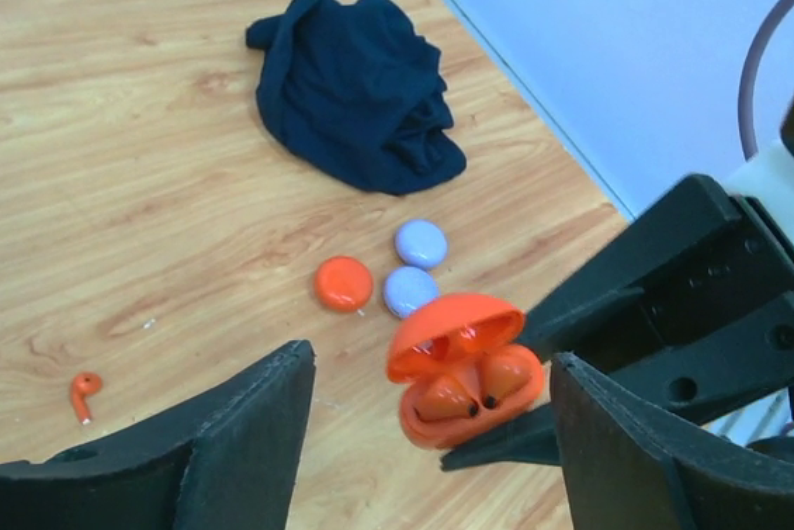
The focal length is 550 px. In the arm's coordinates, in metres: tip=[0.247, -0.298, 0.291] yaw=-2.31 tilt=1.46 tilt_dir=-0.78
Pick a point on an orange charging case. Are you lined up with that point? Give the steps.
Orange charging case: pixel (451, 332)
Spot straight below the gripper: (271, 527)
Gap right in the image: about 0.010 m
Gap up in the image: about 0.013 m
Image right, in the arm's axes = (cos(yaw), sin(yaw)) = (cos(-2.31), sin(-2.31)) = (-0.674, -0.739)
Image up, in the arm's axes = (-sin(yaw), cos(yaw)) = (0.739, -0.674)
Move = gap right * image right + gap up * image up = 0.010 * (-0.674, -0.739) + 0.013 * (0.739, -0.674) = (0.003, -0.016) m
New position = tip + move = (0.247, -0.298) + (0.003, -0.016) = (0.250, -0.314) m
Distance to move = sqrt(0.003^2 + (-0.016)^2) = 0.016 m
Lined up (within 0.02 m)? 0.016 < 0.02, so yes
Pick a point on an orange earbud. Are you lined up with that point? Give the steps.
Orange earbud: pixel (86, 384)
Spot straight below the gripper: (271, 527)
Gap right in the image: about -0.133 m
Gap up in the image: about 0.071 m
Image right, in the arm's axes = (cos(yaw), sin(yaw)) = (cos(-2.31), sin(-2.31)) = (-0.674, -0.739)
Image up, in the arm's axes = (-sin(yaw), cos(yaw)) = (0.739, -0.674)
Move = gap right * image right + gap up * image up = -0.133 * (-0.674, -0.739) + 0.071 * (0.739, -0.674) = (0.142, 0.050) m
New position = tip + move = (0.247, -0.298) + (0.142, 0.050) = (0.389, -0.248) m
Distance to move = sqrt(0.142^2 + 0.050^2) = 0.151 m
Lined up (within 0.02 m)? 0.151 >= 0.02, so no
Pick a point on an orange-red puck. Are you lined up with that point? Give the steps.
Orange-red puck: pixel (345, 286)
Spot straight below the gripper: (271, 527)
Gap right in the image: about 0.024 m
Gap up in the image: about 0.183 m
Image right, in the arm's axes = (cos(yaw), sin(yaw)) = (cos(-2.31), sin(-2.31)) = (-0.674, -0.739)
Image up, in the arm's axes = (-sin(yaw), cos(yaw)) = (0.739, -0.674)
Move = gap right * image right + gap up * image up = 0.024 * (-0.674, -0.739) + 0.183 * (0.739, -0.674) = (0.119, -0.141) m
New position = tip + move = (0.247, -0.298) + (0.119, -0.141) = (0.366, -0.439) m
Distance to move = sqrt(0.119^2 + (-0.141)^2) = 0.185 m
Lined up (within 0.02 m)? 0.185 >= 0.02, so no
